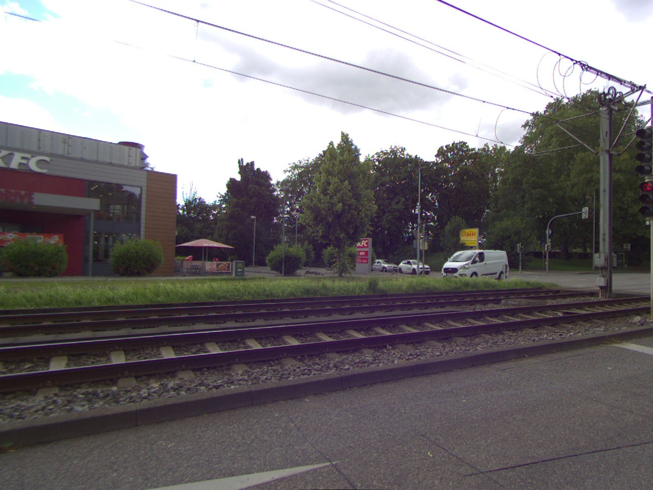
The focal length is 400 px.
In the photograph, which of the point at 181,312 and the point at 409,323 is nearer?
the point at 409,323

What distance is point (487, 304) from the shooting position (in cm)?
1129

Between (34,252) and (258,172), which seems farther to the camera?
(258,172)

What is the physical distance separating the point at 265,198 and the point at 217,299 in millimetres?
42033

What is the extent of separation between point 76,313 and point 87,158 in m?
24.5

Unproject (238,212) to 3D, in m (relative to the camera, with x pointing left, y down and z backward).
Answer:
(10.98, -3.93, -50.99)

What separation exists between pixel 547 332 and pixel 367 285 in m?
7.44

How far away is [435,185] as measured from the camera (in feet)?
188

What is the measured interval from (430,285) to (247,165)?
1649 inches

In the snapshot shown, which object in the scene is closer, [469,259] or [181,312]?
[181,312]

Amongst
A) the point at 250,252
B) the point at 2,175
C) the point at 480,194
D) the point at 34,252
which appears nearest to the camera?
the point at 34,252

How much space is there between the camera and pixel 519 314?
10.1 metres

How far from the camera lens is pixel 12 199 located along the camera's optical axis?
2242 cm

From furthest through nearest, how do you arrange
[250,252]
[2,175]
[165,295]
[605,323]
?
[250,252]
[2,175]
[165,295]
[605,323]

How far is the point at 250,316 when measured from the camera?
9.00m

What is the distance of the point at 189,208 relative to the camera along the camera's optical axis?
232 ft

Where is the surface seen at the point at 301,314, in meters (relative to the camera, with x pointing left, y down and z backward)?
(0.59, 1.59, -9.56)

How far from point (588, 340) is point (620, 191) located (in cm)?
5553

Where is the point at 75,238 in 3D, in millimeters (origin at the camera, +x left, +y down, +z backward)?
(17422, -404, -28725)

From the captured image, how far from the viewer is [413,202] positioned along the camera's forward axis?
57897 mm

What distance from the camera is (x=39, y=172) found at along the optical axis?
90.4ft

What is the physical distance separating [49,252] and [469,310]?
21.8m

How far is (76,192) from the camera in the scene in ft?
94.4
